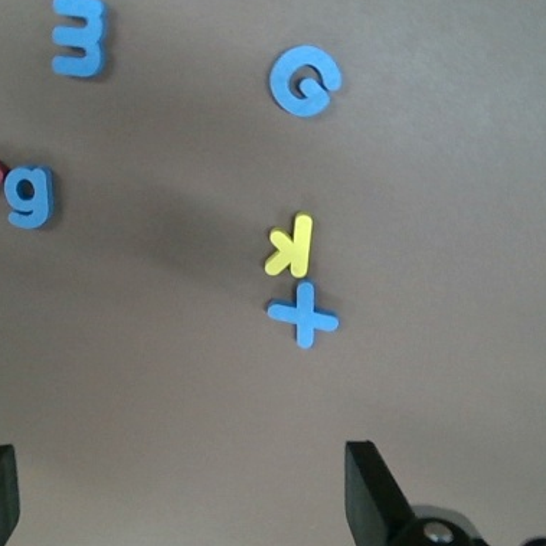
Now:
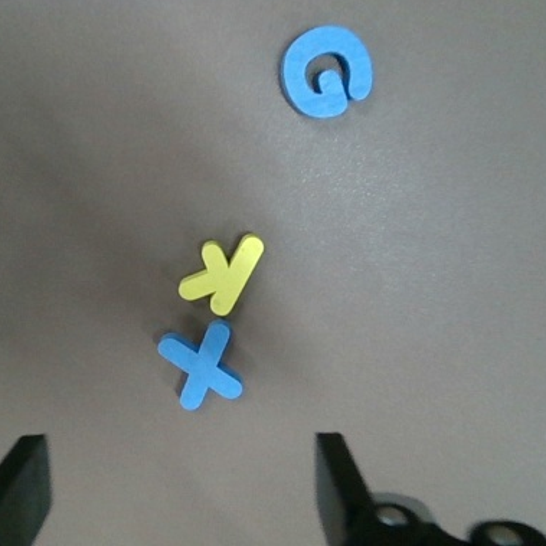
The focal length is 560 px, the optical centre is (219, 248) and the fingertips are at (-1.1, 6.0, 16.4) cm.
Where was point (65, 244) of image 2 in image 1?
[178, 267]
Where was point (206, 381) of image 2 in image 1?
[310, 325]
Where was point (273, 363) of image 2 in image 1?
[354, 297]
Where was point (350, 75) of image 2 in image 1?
[322, 75]
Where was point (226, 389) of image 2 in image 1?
[327, 325]
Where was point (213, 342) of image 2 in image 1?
[304, 296]
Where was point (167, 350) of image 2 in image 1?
[275, 313]
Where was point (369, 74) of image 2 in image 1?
[336, 68]
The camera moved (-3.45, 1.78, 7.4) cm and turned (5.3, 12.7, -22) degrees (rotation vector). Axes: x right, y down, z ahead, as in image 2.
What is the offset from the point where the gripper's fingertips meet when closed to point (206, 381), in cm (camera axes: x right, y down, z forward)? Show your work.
Same point in image 1: (310, 325)
Lens distortion: small
With the camera's turn undone = (310, 325) rotated by (-5.3, -12.7, 22) degrees = (143, 382)
Shift in x = 143 - 206 = -63 px
Pixels from centre = 143 - 219 = -76 px
Depth = (focal length * move right - pixels from centre * move ahead) / shift = (560 * (-3.45) - (-76) * 7.4) / (-63) = (-1932 - (-562.4)) / (-63) = -1369.6 / (-63) = 21.7 cm
Right of the camera = (x - centre x) * depth / focal length = (206 - 219) * 21.7 / 560 = -0.5 cm
Down from the camera = (y - centre y) * depth / focal length = (381 - 248) * 21.7 / 560 = 5.2 cm
From the fingertips = (right, down, depth) - fingertips = (-0.5, 5.2, 21.7) - (-1.1, 6.0, 16.4) = (0.6, -0.8, 5.3) cm
Between the fingers? no
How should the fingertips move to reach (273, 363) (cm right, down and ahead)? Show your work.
Same point in image 1: (354, 297)
Lens distortion: small
With the camera's turn undone = (354, 297) rotated by (-5.3, -12.7, 22) degrees = (194, 370)
Shift in x = 194 - 273 = -79 px
Pixels from centre = 194 - 219 = -25 px
Depth = (focal length * move right - pixels from centre * move ahead) / shift = (560 * (-3.45) - (-25) * 7.4) / (-79) = (-1932 - (-185)) / (-79) = -1747 / (-79) = 22.1 cm
Right of the camera = (x - centre x) * depth / focal length = (273 - 219) * 22.1 / 560 = 2.1 cm
Down from the camera = (y - centre y) * depth / focal length = (363 - 248) * 22.1 / 560 = 4.5 cm
From the fingertips = (right, down, depth) - fingertips = (2.1, 4.5, 22.1) - (-1.1, 6.0, 16.4) = (3.2, -1.5, 5.7) cm
Between the fingers? no
